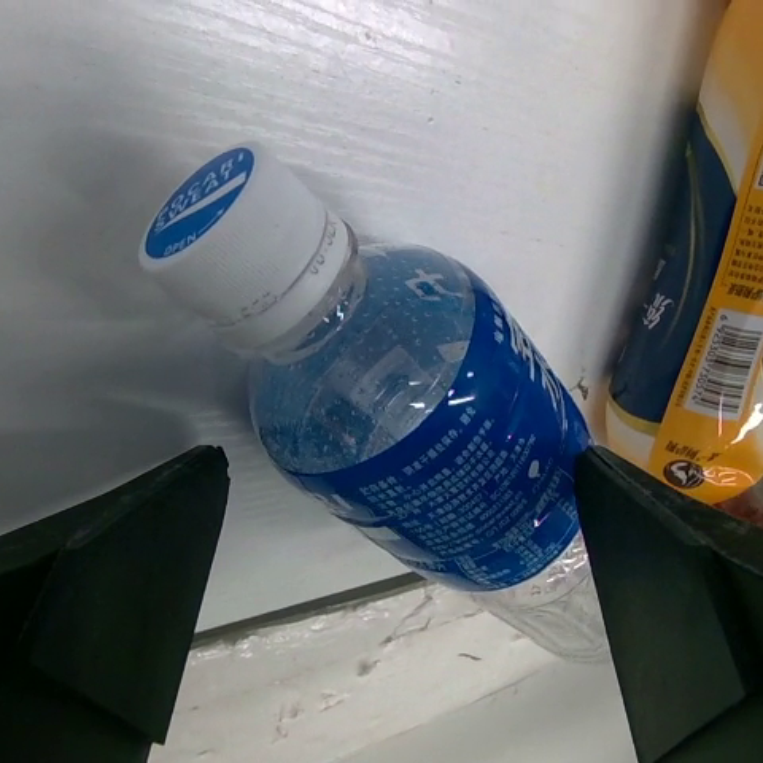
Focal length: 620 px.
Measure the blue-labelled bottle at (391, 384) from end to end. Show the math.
True size ~ 10.9 cm
Opposite edges: (153, 219), (576, 513)
Size in pixels = sqrt((576 - 153)**2 + (513 - 219)**2) = 515 px
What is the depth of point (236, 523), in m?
0.179
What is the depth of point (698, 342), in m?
0.208
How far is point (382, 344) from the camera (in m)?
0.117
